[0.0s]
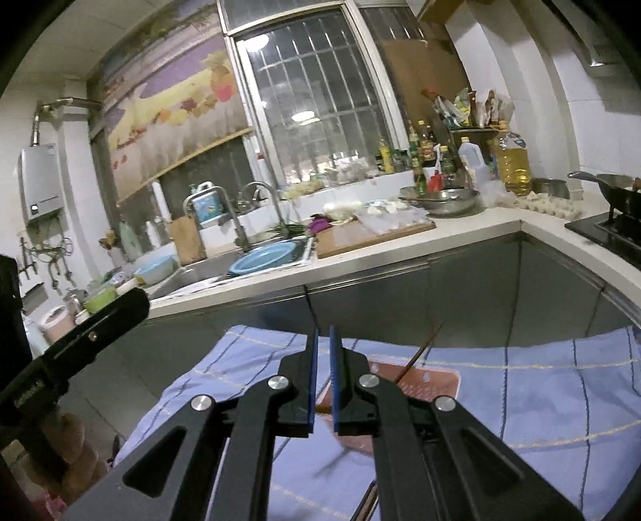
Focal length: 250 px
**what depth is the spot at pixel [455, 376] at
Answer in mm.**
The distance between the lens and the spot at pixel [455, 376] is 245 mm.

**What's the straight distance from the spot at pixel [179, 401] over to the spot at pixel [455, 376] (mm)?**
The vector from the spot at pixel [179, 401] to the spot at pixel [455, 376] has a length of 563 mm.

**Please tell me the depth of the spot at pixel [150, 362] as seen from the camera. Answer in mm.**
From the lens, the spot at pixel [150, 362] is about 913 mm away.

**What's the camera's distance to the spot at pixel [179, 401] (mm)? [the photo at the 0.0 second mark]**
The depth of the spot at pixel [179, 401] is 448 mm.

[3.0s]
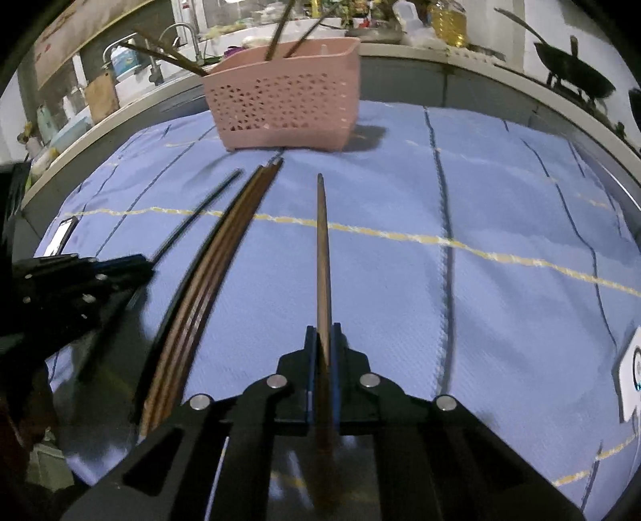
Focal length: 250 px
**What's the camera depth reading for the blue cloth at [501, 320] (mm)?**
The blue cloth at [501, 320] has a depth from the camera of 116 mm.

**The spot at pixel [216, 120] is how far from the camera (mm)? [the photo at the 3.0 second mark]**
The camera is separated from the spot at pixel [216, 120] by 224 mm.

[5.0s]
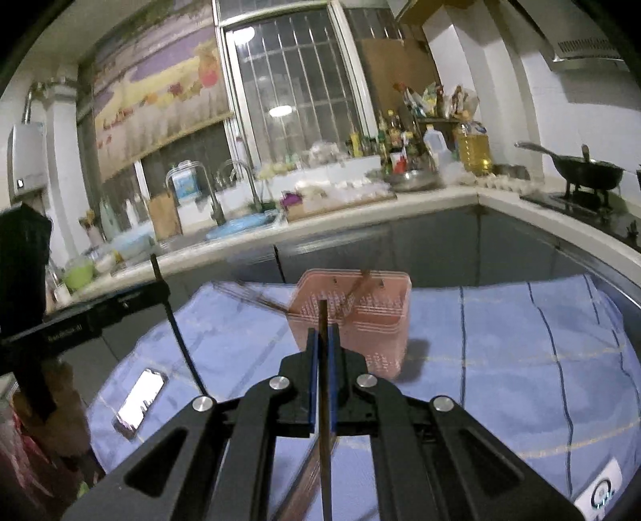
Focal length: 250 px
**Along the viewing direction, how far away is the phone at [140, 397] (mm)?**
In camera coordinates, the phone at [140, 397] has a depth of 335 mm.

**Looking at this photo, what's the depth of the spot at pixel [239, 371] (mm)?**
In camera coordinates, the spot at pixel [239, 371] has a depth of 386 mm.

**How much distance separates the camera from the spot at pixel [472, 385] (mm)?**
The depth of the spot at pixel [472, 385] is 264 mm.

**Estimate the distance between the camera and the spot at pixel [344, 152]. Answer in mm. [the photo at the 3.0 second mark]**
Along the camera's viewing axis, the spot at pixel [344, 152] is 225 mm out.

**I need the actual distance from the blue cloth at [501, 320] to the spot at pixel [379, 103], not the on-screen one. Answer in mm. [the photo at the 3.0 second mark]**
Going straight from the blue cloth at [501, 320] to the spot at pixel [379, 103] covers 394 mm.

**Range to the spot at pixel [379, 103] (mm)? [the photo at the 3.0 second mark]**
The range from the camera to the spot at pixel [379, 103] is 342 mm.

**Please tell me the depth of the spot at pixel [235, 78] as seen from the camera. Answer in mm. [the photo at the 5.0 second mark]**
The estimated depth of the spot at pixel [235, 78] from the camera is 1018 mm.

